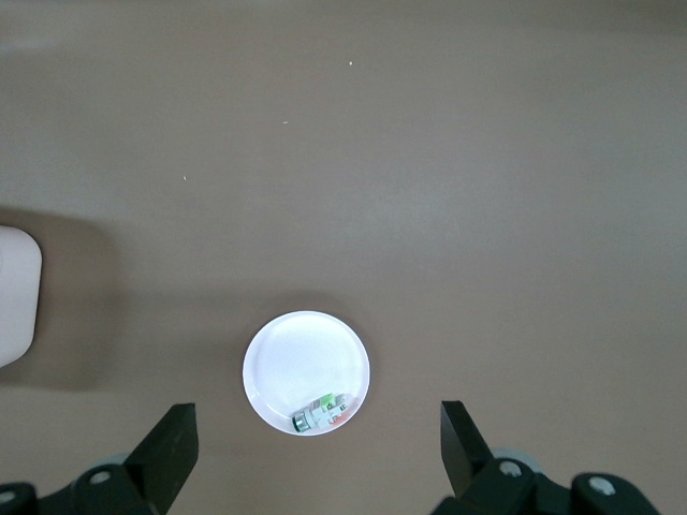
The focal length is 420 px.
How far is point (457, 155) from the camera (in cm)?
61.4
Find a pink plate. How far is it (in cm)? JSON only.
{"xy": [302, 358], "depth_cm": 61.7}
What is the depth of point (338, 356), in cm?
61.7
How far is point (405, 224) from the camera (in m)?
0.616
